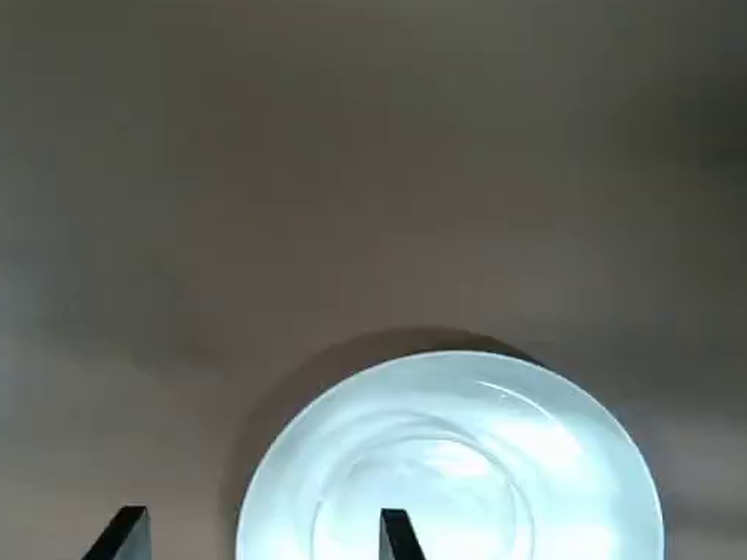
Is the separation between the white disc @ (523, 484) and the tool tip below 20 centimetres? Yes
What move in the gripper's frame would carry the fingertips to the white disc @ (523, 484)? Right 10.8 centimetres / down 2.5 centimetres / forward 10.0 centimetres
